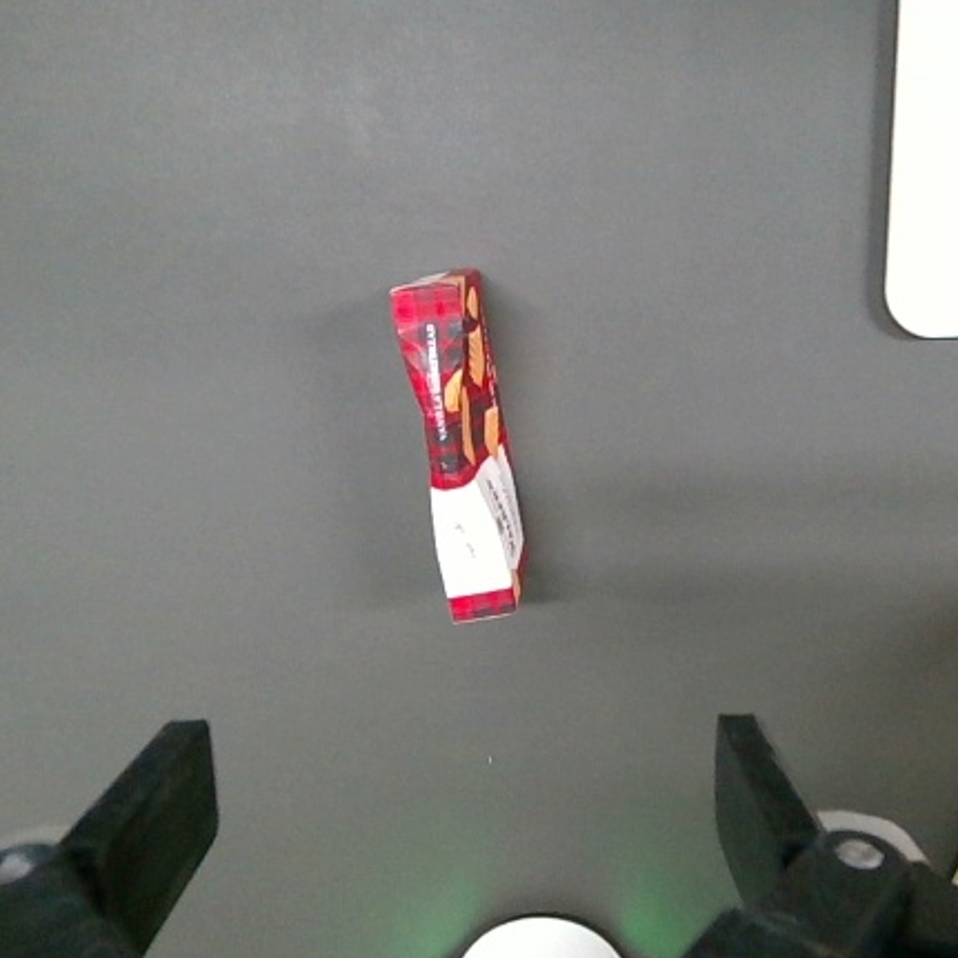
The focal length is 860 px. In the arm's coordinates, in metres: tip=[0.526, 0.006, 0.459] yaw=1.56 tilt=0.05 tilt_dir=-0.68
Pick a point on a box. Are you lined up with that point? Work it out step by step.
Box: at (461, 447)
Spot straight below the gripper: (522, 387)
Error right in the picture: about -0.035 m
Error up in the picture: about -0.024 m
Picture right, in the arm's axes = (cos(yaw), sin(yaw)) = (cos(1.56), sin(1.56)) = (0.011, 1.000)
Picture up, in the arm's axes = (-sin(yaw), cos(yaw)) = (-1.000, 0.011)
Move = error right * picture right + error up * picture up = -0.035 * (0.011, 1.000) + (-0.024) * (-1.000, 0.011) = (0.024, -0.035) m
Goal = tip + move = (0.526, 0.006) + (0.024, -0.035) = (0.550, -0.029) m
Distance to move = sqrt(0.024^2 + (-0.035)^2) = 0.042 m
Lined up (within 0.02 m)? 0.042 >= 0.02, so no
